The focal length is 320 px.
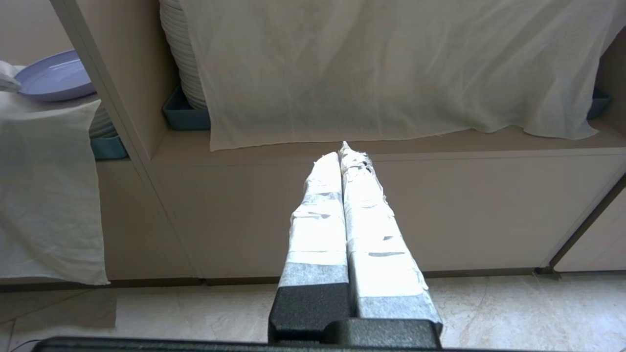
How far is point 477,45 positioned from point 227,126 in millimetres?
420

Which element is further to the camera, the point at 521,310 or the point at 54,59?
the point at 521,310

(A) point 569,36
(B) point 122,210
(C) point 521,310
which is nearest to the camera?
(A) point 569,36

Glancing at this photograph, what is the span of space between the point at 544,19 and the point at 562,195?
31.6 centimetres

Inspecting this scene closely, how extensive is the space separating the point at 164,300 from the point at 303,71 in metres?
0.618

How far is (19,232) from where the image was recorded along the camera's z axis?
0.550 m

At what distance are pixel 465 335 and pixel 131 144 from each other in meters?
0.737

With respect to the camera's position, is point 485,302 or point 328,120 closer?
point 328,120

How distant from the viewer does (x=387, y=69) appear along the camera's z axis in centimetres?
49.0

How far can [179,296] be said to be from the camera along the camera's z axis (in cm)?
74.5

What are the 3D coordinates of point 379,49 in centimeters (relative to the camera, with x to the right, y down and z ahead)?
(9.9, -19.6, 47.7)

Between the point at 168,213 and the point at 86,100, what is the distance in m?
0.226

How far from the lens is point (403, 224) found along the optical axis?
61.0 cm

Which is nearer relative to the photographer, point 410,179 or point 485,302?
point 410,179

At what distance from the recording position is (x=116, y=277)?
727 mm

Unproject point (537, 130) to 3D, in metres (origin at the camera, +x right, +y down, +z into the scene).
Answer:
(0.373, -0.080, 0.523)

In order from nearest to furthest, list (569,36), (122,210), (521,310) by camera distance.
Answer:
(569,36) → (122,210) → (521,310)

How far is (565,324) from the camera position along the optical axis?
2.214ft

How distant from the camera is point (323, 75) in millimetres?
504

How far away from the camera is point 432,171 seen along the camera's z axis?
1.720 ft

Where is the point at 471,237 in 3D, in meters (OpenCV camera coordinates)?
(0.322, 0.121, 0.644)

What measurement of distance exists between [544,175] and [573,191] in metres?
0.089

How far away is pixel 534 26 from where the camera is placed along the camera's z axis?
46.5 cm
